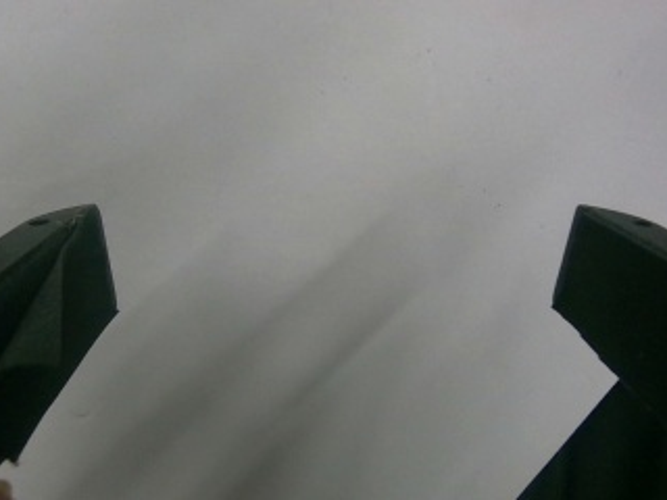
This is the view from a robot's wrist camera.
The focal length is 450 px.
camera depth of the spot at pixel 159,194 - 12.1 centimetres
the spot at pixel 618,80 or the spot at pixel 249,67 farther away - the spot at pixel 618,80
the spot at pixel 438,421 distance from lens - 13.9 centimetres
the spot at pixel 618,80–the spot at pixel 155,403 distance - 17.5 centimetres
